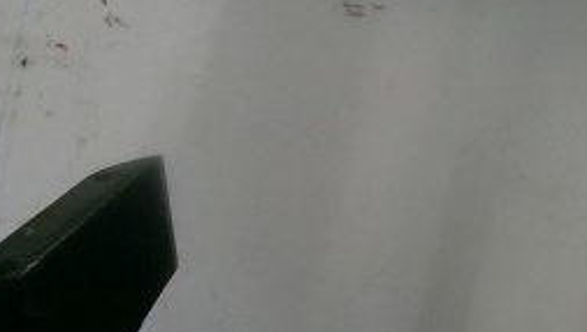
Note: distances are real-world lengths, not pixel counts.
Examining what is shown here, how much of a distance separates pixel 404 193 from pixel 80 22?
5.90 inches

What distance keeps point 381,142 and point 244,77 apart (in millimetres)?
60

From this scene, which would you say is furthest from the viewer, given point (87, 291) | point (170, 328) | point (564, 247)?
point (170, 328)

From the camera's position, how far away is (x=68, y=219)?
7.6cm

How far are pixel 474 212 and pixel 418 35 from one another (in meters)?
0.070

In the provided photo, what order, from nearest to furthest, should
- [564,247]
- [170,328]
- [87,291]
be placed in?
[87,291]
[564,247]
[170,328]

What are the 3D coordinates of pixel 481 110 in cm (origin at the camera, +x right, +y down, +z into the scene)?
(7.1, -2.1, 18.2)

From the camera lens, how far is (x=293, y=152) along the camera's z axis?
19.5cm

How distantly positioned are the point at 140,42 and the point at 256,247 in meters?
0.095

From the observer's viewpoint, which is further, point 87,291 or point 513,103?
point 513,103

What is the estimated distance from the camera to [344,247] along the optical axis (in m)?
0.188

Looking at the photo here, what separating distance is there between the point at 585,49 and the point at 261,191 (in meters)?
0.134

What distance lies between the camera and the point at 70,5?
219 mm

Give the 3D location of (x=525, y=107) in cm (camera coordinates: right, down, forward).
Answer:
(8.6, -2.2, 17.9)

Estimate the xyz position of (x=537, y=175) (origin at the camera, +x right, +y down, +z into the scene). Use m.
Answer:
(0.089, 0.003, 0.176)

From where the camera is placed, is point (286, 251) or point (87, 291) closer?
point (87, 291)

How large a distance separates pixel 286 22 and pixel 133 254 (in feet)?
0.448

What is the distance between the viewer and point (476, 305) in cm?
17.6

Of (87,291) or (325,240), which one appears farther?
(325,240)

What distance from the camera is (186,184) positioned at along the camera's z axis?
202 millimetres

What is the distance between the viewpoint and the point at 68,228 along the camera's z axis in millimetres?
73

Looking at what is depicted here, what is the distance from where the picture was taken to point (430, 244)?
0.595 ft

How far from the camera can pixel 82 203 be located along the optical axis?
8.0 cm
